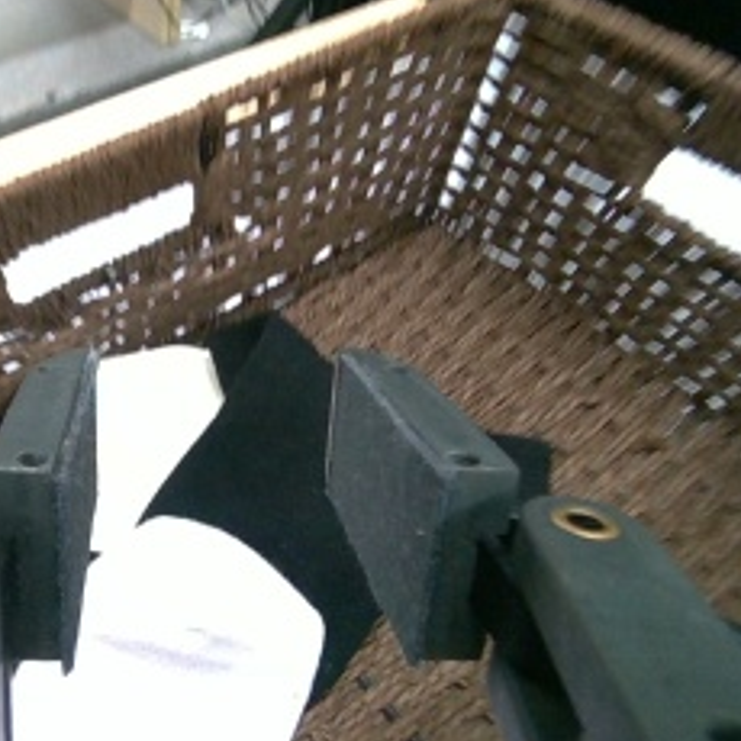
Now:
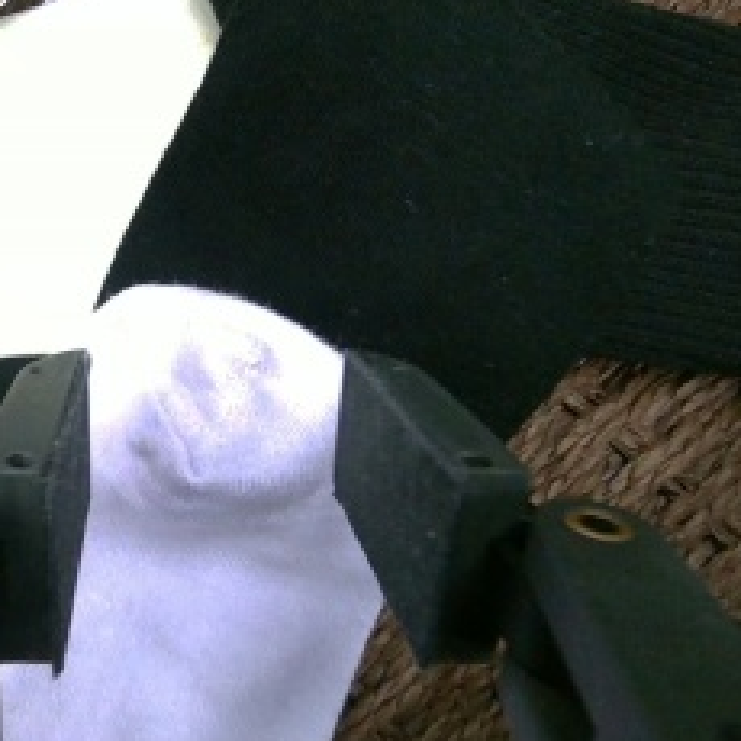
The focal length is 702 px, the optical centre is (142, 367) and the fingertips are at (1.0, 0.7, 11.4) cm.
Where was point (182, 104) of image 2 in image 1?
[203, 424]
